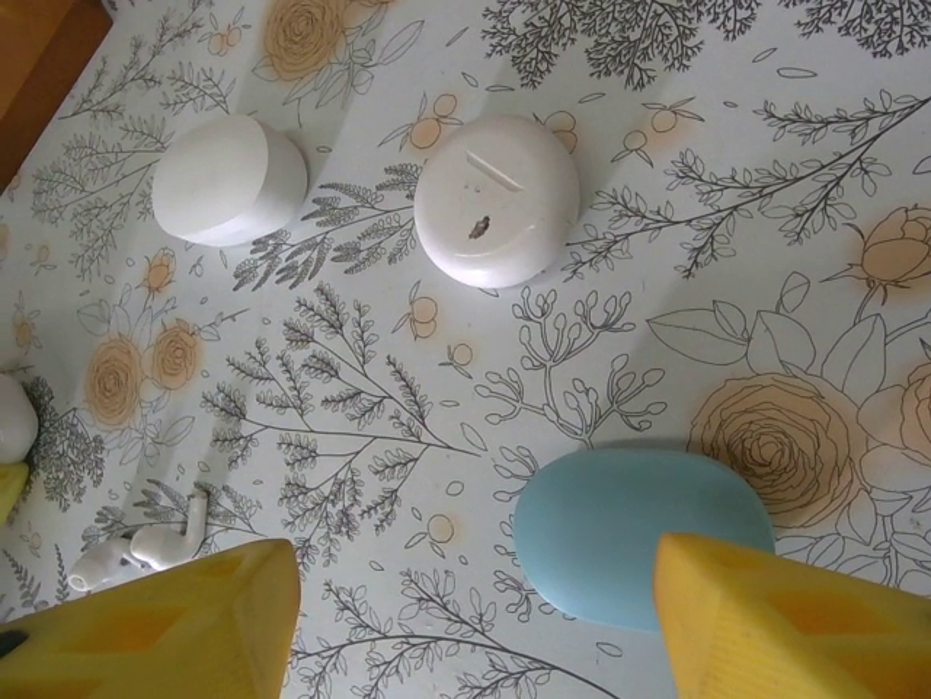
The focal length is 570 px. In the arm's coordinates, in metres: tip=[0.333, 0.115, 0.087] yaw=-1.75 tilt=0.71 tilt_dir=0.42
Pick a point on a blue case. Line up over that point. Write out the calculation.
Blue case: at (640, 538)
Where the gripper would land: (562, 521)
Offset right in the image ≈ 0.018 m
Offset up in the image ≈ -0.003 m
Image right, in the arm's axes = (cos(yaw), sin(yaw)) = (cos(-1.75), sin(-1.75)) = (-0.178, -0.984)
Image up, in the arm's axes = (-sin(yaw), cos(yaw)) = (0.984, -0.178)
Move = offset right * image right + offset up * image up = 0.018 * (-0.178, -0.984) + (-0.003) * (0.984, -0.178) = (-0.006, -0.017) m
New position = tip + move = (0.333, 0.115) + (-0.006, -0.017) = (0.327, 0.098) m
Length of the move = sqrt((-0.006)^2 + (-0.017)^2) = 0.018 m
Lined up already (within 0.02 m)? 0.018 < 0.02, so yes
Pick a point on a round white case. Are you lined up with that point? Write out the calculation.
Round white case: at (495, 198)
Where the gripper would land: (562, 521)
Offset right in the image ≈ -0.016 m
Offset up in the image ≈ 0.083 m
Image right, in the arm's axes = (cos(yaw), sin(yaw)) = (cos(-1.75), sin(-1.75)) = (-0.178, -0.984)
Image up, in the arm's axes = (-sin(yaw), cos(yaw)) = (0.984, -0.178)
Move = offset right * image right + offset up * image up = -0.016 * (-0.178, -0.984) + 0.083 * (0.984, -0.178) = (0.085, 0.001) m
New position = tip + move = (0.333, 0.115) + (0.085, 0.001) = (0.418, 0.116) m
Length of the move = sqrt(0.085^2 + 0.001^2) = 0.085 m
Lined up (within 0.02 m)? 0.085 >= 0.02, so no
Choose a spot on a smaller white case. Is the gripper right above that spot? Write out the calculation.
Smaller white case: at (230, 178)
Where the gripper would land: (562, 521)
Offset right in the image ≈ -0.111 m
Offset up in the image ≈ 0.108 m
Image right, in the arm's axes = (cos(yaw), sin(yaw)) = (cos(-1.75), sin(-1.75)) = (-0.178, -0.984)
Image up, in the arm's axes = (-sin(yaw), cos(yaw)) = (0.984, -0.178)
Move = offset right * image right + offset up * image up = -0.111 * (-0.178, -0.984) + 0.108 * (0.984, -0.178) = (0.126, 0.090) m
New position = tip + move = (0.333, 0.115) + (0.126, 0.090) = (0.459, 0.205) m
Length of the move = sqrt(0.126^2 + 0.090^2) = 0.155 m
Lined up (within 0.02 m)? 0.155 >= 0.02, so no
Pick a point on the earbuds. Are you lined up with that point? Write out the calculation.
Earbuds: at (143, 548)
Where the gripper would land: (562, 521)
Offset right in the image ≈ -0.162 m
Offset up in the image ≈ -0.020 m
Image right, in the arm's axes = (cos(yaw), sin(yaw)) = (cos(-1.75), sin(-1.75)) = (-0.178, -0.984)
Image up, in the arm's axes = (-sin(yaw), cos(yaw)) = (0.984, -0.178)
Move = offset right * image right + offset up * image up = -0.162 * (-0.178, -0.984) + (-0.020) * (0.984, -0.178) = (0.009, 0.163) m
New position = tip + move = (0.333, 0.115) + (0.009, 0.163) = (0.342, 0.278) m
Length of the move = sqrt(0.009^2 + 0.163^2) = 0.163 m
Lined up (within 0.02 m)? 0.163 >= 0.02, so no
